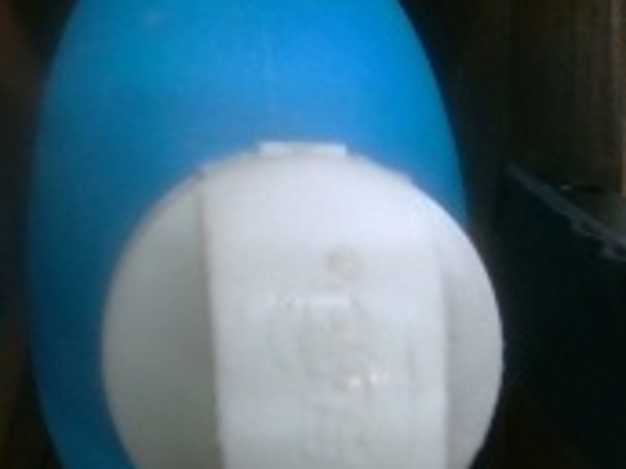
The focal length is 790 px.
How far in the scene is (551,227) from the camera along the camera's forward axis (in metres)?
0.09

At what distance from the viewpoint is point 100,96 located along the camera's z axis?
7.9 cm

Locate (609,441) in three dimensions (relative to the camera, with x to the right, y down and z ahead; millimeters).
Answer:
(27, 19, 83)

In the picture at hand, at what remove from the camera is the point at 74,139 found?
0.08 metres

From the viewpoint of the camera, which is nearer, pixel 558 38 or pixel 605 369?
pixel 605 369

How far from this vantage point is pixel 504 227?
9.6 cm

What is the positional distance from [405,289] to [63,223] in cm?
4.1

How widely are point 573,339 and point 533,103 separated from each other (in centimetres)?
3.9

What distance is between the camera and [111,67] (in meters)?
0.08

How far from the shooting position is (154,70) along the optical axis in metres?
0.08

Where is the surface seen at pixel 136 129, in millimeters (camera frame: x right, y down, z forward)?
(-17, -10, 76)

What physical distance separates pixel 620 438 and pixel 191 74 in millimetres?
53

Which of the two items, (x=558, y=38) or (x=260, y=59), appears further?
(x=558, y=38)

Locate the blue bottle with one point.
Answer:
(238, 194)

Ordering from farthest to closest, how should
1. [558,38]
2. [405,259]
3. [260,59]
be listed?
1. [558,38]
2. [260,59]
3. [405,259]

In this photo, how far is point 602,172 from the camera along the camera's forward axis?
91mm

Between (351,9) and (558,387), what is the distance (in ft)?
0.15

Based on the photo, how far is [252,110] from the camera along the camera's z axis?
75 millimetres
